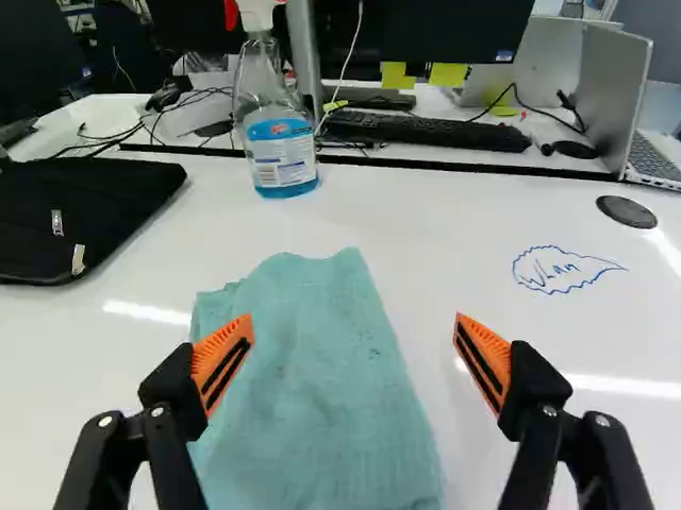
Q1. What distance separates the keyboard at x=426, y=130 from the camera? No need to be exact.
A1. 54 cm

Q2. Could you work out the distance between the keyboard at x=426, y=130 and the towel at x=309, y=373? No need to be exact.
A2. 54 cm

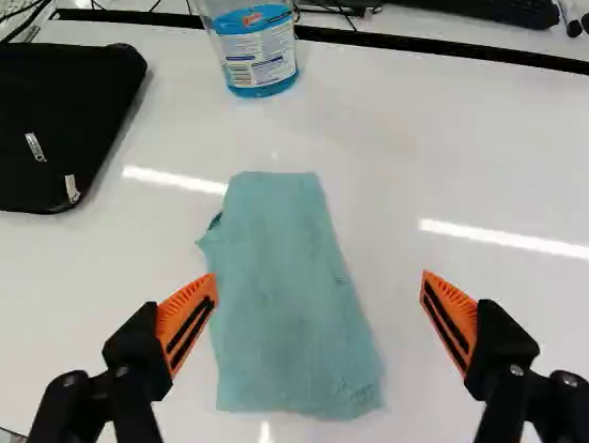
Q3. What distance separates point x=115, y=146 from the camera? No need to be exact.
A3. 38 cm

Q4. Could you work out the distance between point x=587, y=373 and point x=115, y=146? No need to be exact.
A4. 64 cm

